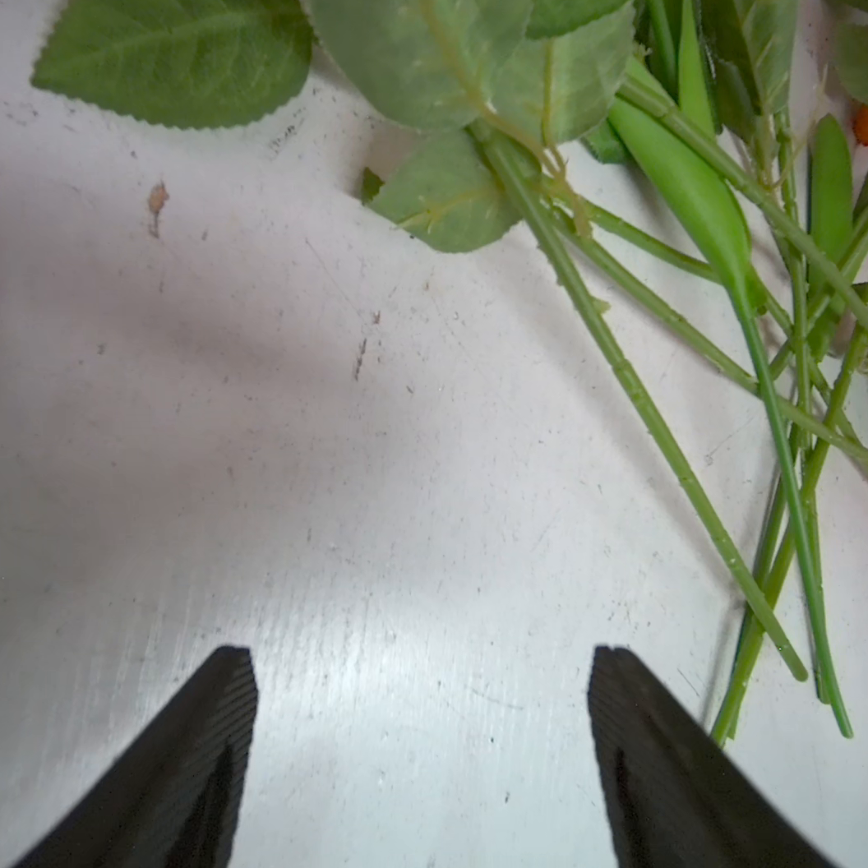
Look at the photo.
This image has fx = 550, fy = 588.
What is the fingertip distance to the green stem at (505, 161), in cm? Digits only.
10.3
